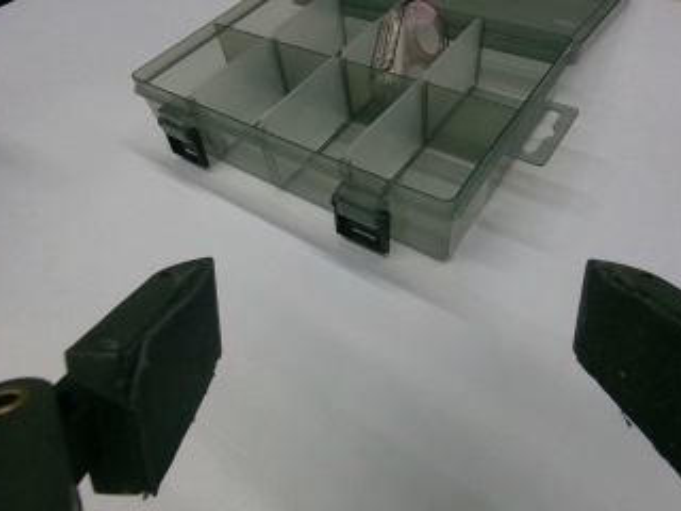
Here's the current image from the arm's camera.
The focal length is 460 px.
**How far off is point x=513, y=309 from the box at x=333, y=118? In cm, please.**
14.0 cm

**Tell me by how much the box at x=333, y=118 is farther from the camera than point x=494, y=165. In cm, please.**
7.0 cm

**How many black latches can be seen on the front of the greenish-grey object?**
There are two black latches.

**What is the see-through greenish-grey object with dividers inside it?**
It is a plastic organizer box with compartments.

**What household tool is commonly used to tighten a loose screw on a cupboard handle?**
A screwdriver

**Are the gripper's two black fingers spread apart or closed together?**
The two fingers are spread apart.

